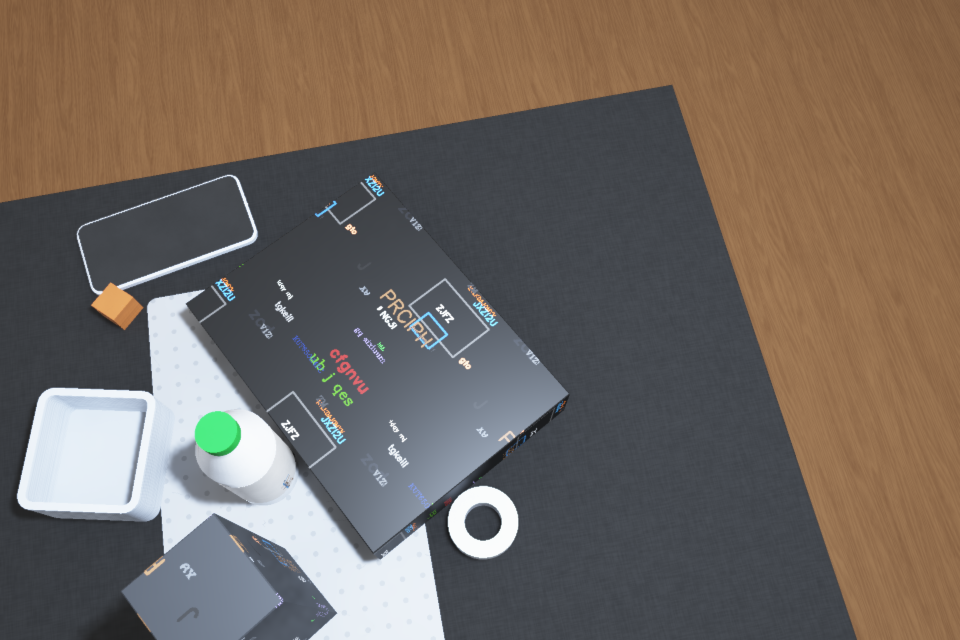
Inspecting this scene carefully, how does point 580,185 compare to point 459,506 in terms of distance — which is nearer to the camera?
point 459,506

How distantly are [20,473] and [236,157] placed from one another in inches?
49.95

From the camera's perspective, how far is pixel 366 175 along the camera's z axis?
87.4 cm

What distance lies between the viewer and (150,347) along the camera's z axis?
81.0cm

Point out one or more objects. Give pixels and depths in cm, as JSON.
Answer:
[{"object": "bottle", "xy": [245, 456], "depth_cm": 64.5}, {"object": "cube", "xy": [117, 306], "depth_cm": 79.7}]

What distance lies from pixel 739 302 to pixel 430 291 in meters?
0.294

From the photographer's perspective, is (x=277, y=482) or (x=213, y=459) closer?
(x=213, y=459)

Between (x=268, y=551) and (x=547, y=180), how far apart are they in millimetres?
445

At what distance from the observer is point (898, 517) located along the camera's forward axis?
1.667 m

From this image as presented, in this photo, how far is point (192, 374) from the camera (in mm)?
801

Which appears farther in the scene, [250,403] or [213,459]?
[250,403]

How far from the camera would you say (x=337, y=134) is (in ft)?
6.411

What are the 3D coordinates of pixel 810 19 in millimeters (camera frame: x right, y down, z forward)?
(776, -705, 2066)

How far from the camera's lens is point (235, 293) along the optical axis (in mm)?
769

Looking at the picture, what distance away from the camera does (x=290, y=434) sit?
2.380ft

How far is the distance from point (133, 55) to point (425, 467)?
66.02 inches

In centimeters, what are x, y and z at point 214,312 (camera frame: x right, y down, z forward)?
(-23.0, -0.7, 76.3)

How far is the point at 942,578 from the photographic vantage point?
162.9 centimetres
